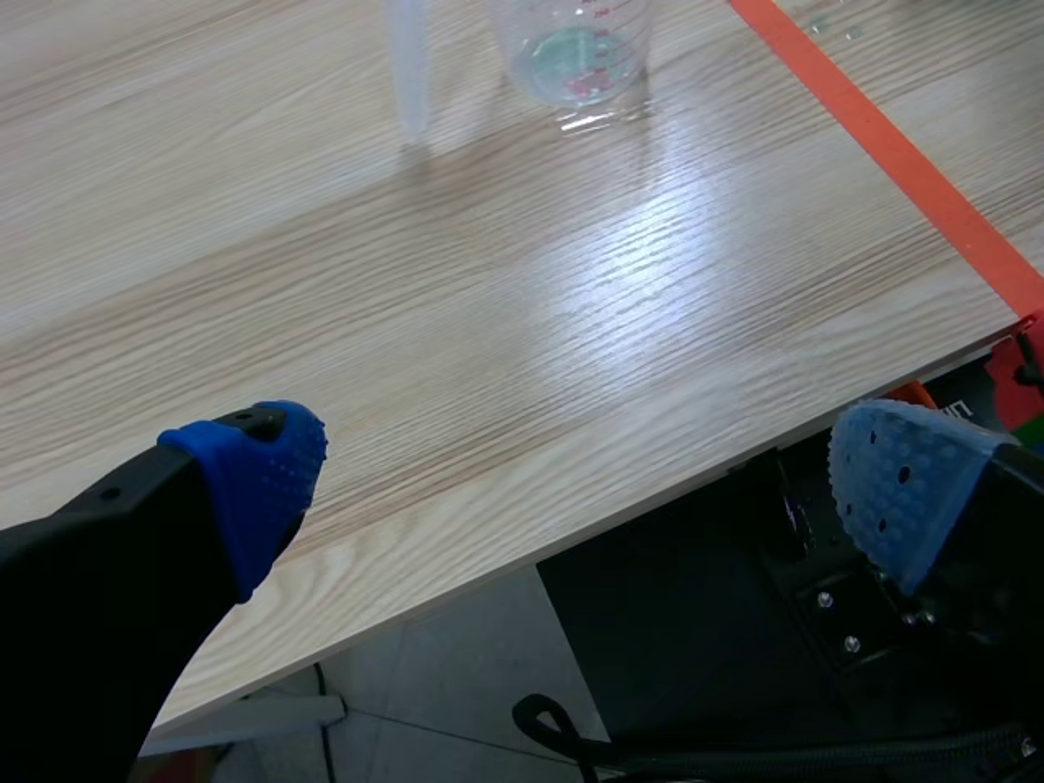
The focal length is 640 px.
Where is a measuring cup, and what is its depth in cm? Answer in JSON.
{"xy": [575, 53], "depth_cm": 29.0}
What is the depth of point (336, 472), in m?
0.265
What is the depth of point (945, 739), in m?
0.342
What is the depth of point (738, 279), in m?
0.276
